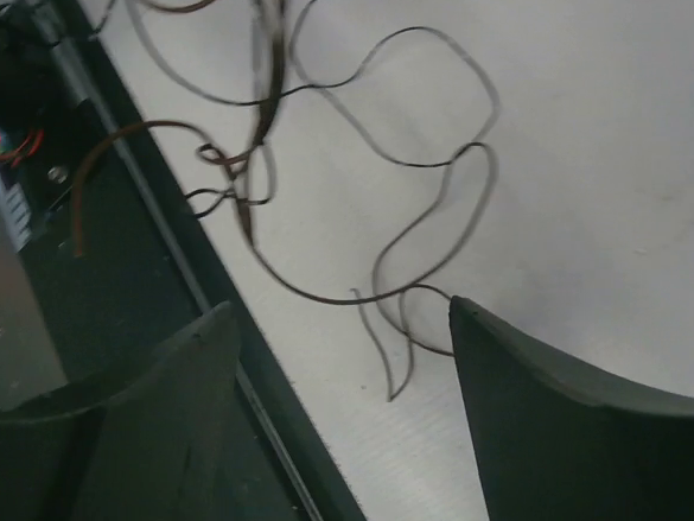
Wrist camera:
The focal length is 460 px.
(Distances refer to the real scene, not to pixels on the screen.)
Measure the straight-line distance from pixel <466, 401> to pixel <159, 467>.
8.4 cm
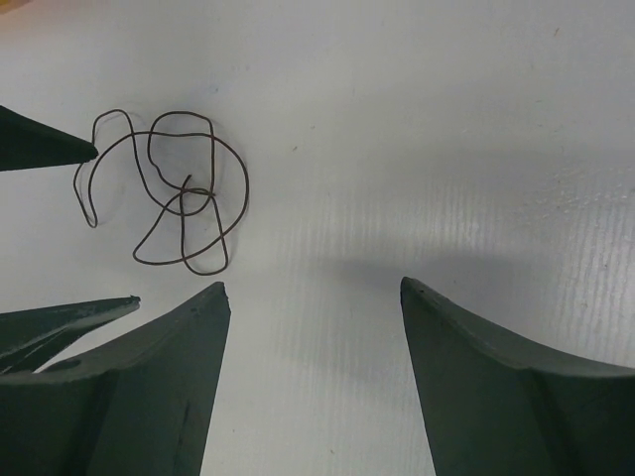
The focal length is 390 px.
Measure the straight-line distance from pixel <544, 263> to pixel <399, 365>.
8.6 cm
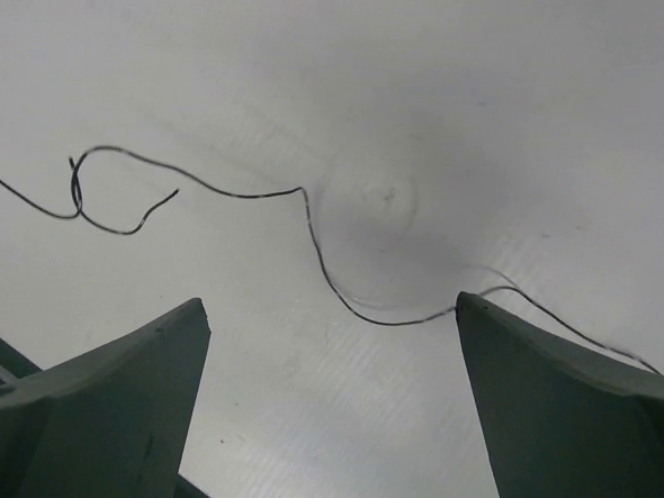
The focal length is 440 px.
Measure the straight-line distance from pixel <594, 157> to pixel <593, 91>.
3.3 cm
